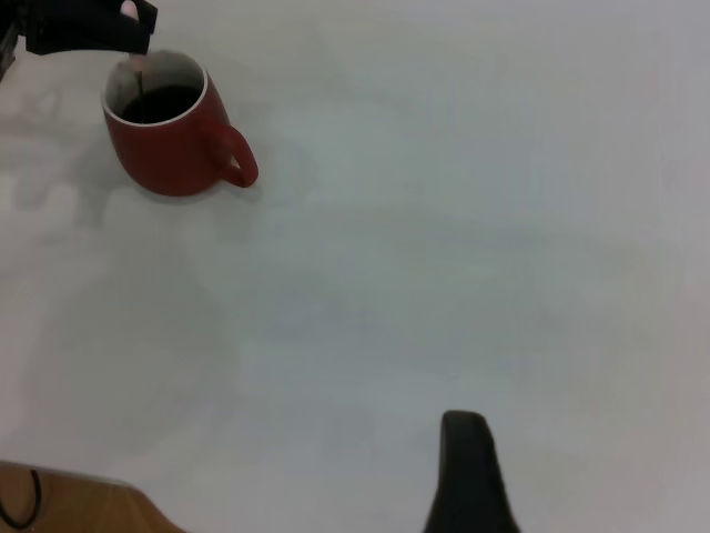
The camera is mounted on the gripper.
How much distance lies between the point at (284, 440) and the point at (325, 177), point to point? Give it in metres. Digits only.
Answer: 0.232
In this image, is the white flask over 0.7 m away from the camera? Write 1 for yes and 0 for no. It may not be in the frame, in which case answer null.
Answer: null
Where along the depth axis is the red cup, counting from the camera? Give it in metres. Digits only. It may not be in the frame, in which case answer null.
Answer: 0.520
